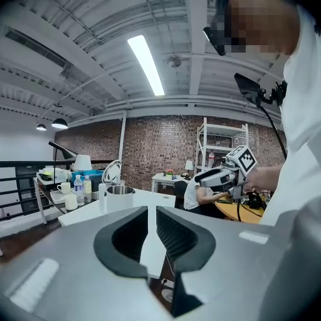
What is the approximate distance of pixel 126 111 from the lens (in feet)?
8.95

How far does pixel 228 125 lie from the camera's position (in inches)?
89.20

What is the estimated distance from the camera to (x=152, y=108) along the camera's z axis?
264.0 cm

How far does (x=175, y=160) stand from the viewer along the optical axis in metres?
2.52

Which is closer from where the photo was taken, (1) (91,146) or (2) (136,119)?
(2) (136,119)

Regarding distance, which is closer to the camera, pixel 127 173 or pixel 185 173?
pixel 185 173

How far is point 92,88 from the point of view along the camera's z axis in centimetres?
191.6

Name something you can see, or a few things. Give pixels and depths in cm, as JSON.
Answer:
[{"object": "teapot", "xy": [118, 192], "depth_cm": 45.6}]

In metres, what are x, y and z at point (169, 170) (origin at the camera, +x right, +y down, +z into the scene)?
(0.180, 0.191, 1.849)

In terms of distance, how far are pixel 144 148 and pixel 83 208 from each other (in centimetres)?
230.7

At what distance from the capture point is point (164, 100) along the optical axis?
217.8 cm

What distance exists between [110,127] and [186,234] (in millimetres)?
3621

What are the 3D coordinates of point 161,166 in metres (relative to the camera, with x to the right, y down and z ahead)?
(0.044, 0.164, 2.584)

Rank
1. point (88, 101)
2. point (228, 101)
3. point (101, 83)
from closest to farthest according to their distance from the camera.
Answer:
1. point (101, 83)
2. point (228, 101)
3. point (88, 101)

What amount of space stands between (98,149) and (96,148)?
11.2 centimetres

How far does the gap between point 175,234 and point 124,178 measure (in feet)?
9.77

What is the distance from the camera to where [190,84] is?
157.6 cm

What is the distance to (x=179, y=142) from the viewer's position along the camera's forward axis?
8.203 feet
